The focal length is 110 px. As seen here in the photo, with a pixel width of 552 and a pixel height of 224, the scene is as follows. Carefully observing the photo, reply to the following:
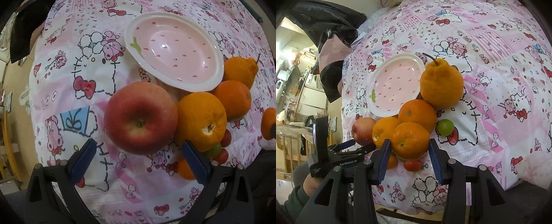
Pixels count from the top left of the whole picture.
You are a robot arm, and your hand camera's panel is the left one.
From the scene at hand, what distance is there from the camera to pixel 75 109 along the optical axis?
0.14 m

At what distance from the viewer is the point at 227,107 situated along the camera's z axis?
116 mm

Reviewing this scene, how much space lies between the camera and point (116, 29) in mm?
165

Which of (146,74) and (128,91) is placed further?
(146,74)

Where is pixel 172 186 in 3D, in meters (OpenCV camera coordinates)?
(0.053, 0.120, 0.131)

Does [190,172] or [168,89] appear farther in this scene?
[168,89]

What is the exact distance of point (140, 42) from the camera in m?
0.16

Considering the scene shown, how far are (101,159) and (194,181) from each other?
15.6cm

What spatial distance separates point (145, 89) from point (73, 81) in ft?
0.42

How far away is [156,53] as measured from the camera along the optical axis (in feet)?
0.55

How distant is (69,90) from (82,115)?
49 millimetres

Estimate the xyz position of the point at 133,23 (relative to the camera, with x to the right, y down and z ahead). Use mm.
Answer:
(-10, -164, 150)

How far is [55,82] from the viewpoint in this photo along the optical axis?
139 millimetres

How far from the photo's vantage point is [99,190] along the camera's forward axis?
0.13m

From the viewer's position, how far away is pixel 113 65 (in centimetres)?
15.1

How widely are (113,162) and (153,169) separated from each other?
57 mm

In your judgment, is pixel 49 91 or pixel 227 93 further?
pixel 49 91

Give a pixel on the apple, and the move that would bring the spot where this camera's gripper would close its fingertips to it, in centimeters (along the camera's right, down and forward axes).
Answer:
(140,117), offset (0.2, -2.9, -4.5)
